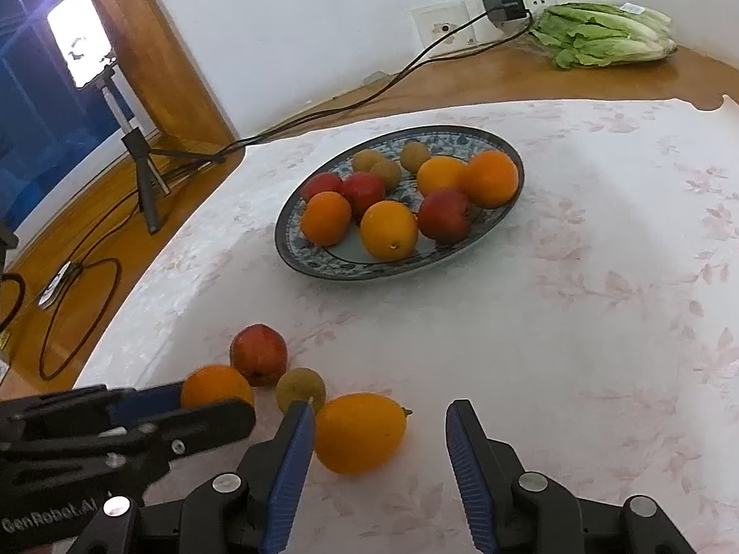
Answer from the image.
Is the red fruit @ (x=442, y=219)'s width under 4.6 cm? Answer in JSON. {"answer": true}
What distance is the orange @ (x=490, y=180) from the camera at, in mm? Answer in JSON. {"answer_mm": 193}
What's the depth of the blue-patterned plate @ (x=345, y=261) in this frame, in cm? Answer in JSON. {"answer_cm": 23.4}
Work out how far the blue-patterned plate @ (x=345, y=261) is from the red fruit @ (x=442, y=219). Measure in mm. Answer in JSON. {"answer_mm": 69}
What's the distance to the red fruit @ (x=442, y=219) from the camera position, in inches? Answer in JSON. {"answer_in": 7.7}
